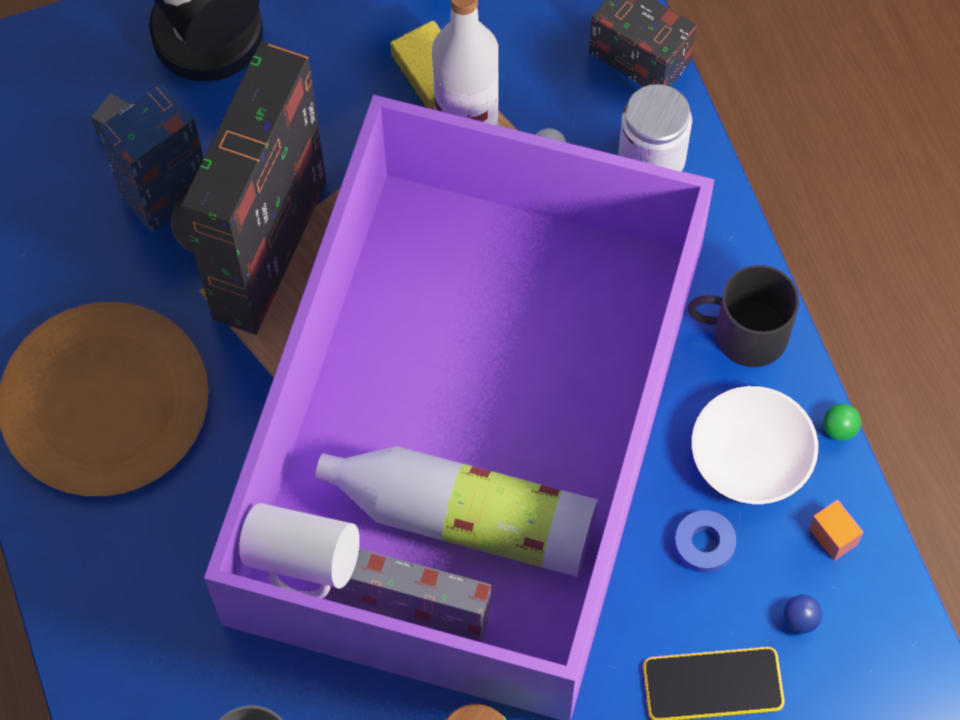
Please compute the straight-line distance between the spot at pixel (762, 305) and the plate at (103, 399). Reply in plain English.
The segment joining the spot at pixel (762, 305) and the plate at (103, 399) has a length of 0.78m.

How distant is the jar at (656, 127) from the ball at (802, 613)? Reply in plain English.
From the ball at (802, 613) to the jar at (656, 127) it is 0.59m.

distance from the spot at pixel (510, 240) to the spot at pixel (733, 117)? Reply in plain English.
Straight-line distance, the spot at pixel (510, 240) to the spot at pixel (733, 117): 1.01m.

camera to the jar at (656, 127) distance pls
Reply in plain English.
The distance between the lens and the jar at (656, 127) is 2.64m.

what depth is the plate at (103, 399) at
Reply in plain English.
Seen from the camera, the plate at (103, 399) lies at a depth of 2.63m.

distance from camera to the ball at (802, 613)? Reply in plain English.
The picture puts the ball at (802, 613) at a depth of 2.48m.

please estimate depth for the spot at pixel (733, 117)
Reply in plain English.
The range from the camera to the spot at pixel (733, 117) is 3.62m.

